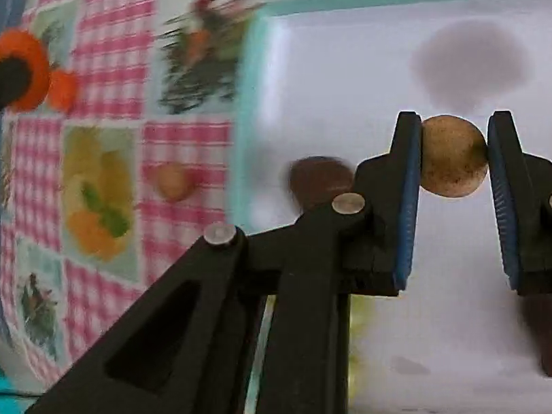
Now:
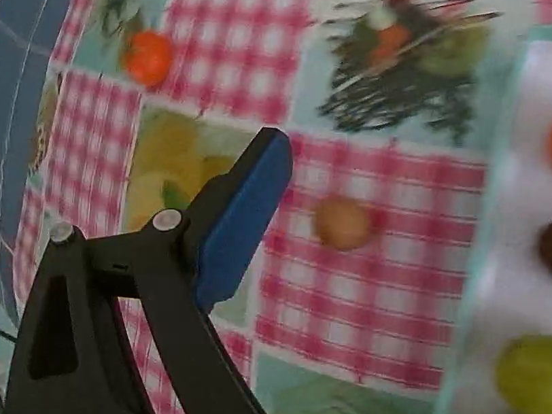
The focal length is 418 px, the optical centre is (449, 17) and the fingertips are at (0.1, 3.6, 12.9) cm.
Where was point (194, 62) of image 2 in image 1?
[90, 87]
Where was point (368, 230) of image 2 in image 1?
[184, 183]
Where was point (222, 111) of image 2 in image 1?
[108, 118]
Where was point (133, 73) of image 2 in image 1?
[56, 106]
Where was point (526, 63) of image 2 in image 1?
[269, 38]
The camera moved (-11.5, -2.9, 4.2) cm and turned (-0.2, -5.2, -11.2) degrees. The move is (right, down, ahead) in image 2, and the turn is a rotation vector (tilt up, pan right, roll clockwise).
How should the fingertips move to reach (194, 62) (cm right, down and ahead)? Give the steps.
Match in image 1: (90, 87)
Lens distortion: too large to triangulate
Depth ≈ 22.9 cm
Right of the camera ≈ -16.2 cm
Down from the camera ≈ 2.8 cm
Offset = (right, down, depth) - fingertips = (-16.2, 2.8, 22.9) - (0.1, 3.6, 12.9) = (-16.3, -0.8, 10.0) cm
Between the fingers? no
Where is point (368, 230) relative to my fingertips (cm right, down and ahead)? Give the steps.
Match in image 1: (184, 183)
Lens distortion: too large to triangulate
Depth ≈ 16.6 cm
Right of the camera ≈ -3.6 cm
Down from the camera ≈ 9.5 cm
Offset = (right, down, depth) - fingertips = (-3.6, 9.5, 16.6) - (0.1, 3.6, 12.9) = (-3.7, 5.9, 3.7) cm
Between the fingers? no
